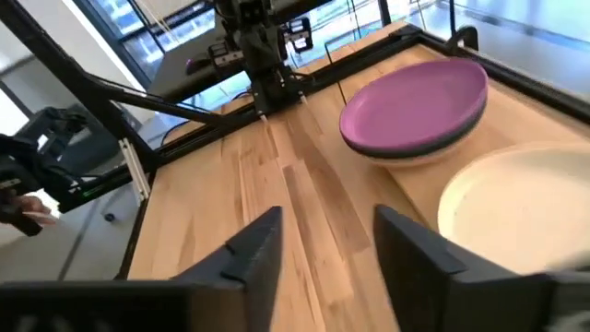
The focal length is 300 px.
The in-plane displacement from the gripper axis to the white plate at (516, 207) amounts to 0.212 m to the right and 0.092 m down.
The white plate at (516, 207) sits 0.291 m from the gripper's fingertips.
